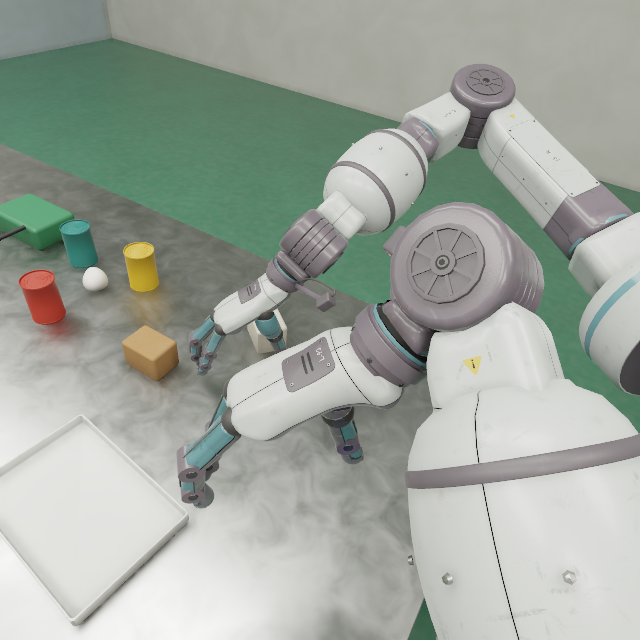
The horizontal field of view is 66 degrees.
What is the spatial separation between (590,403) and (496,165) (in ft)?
2.381

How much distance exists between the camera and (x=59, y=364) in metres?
0.902

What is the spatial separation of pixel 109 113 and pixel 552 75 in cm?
344.5

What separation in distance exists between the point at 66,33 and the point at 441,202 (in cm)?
447.6

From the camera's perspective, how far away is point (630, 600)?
0.213 m

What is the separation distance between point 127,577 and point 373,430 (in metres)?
0.430

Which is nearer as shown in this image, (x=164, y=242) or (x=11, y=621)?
(x=11, y=621)

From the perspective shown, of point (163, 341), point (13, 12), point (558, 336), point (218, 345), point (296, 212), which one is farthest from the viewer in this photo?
point (13, 12)

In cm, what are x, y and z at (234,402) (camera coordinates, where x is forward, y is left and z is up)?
(37.4, 6.5, -6.3)

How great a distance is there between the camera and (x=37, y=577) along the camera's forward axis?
2.022 ft

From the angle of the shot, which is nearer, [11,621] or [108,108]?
[11,621]

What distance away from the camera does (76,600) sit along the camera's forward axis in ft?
2.024

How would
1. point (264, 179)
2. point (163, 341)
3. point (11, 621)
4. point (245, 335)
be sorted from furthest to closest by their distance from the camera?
1. point (264, 179)
2. point (245, 335)
3. point (163, 341)
4. point (11, 621)

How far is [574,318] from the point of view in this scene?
2.539m

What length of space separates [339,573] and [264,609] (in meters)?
0.109

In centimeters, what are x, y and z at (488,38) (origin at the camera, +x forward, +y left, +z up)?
(375.5, -128.1, 214.0)

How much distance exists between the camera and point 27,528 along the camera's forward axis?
677mm

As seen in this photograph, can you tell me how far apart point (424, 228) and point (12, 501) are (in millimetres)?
712

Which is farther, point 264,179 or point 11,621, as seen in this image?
point 264,179

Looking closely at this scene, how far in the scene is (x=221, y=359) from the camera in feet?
3.112

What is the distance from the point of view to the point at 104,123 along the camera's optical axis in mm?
3825

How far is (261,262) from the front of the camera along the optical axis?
1198 mm

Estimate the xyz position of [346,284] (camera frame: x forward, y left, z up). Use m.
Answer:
(2.574, -0.138, 0.185)
